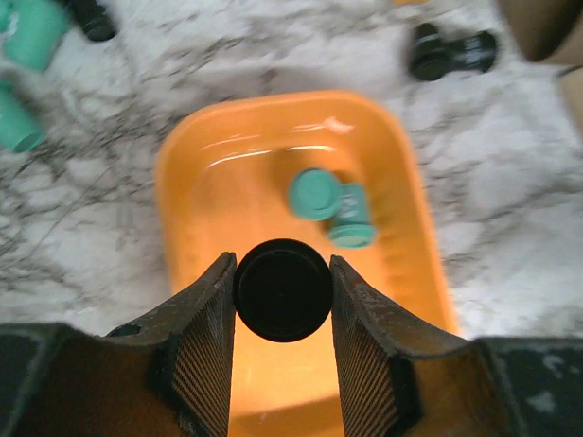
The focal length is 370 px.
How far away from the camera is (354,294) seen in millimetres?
100

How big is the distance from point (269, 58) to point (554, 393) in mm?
314

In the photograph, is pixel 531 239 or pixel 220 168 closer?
pixel 220 168

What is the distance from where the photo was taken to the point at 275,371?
0.27m

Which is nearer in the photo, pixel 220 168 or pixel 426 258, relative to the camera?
pixel 426 258

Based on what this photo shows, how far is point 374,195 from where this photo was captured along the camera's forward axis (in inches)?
11.32

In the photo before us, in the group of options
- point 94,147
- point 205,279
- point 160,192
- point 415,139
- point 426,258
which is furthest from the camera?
point 415,139

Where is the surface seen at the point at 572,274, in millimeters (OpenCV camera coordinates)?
(254, 51, 333)

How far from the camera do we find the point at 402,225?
260mm

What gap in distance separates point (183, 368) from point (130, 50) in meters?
0.29

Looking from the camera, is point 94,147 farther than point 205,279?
Yes

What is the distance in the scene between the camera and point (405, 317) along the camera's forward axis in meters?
0.09

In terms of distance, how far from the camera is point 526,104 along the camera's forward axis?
35.0cm

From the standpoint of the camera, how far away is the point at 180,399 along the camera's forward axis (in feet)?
0.22

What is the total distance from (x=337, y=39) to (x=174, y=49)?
0.451 ft

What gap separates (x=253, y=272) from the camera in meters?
0.13

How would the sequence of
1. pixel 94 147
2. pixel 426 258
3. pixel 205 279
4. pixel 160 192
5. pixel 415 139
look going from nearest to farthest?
pixel 205 279 → pixel 160 192 → pixel 426 258 → pixel 94 147 → pixel 415 139

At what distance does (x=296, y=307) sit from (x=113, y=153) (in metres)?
0.21

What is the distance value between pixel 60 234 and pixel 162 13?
0.19 meters

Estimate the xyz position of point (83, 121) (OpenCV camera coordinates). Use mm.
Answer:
(-153, -71, 270)

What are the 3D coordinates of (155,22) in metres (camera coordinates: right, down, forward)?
(-0.108, -0.156, 0.291)

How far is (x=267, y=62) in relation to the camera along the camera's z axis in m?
0.30

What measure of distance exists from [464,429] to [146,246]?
0.26 meters
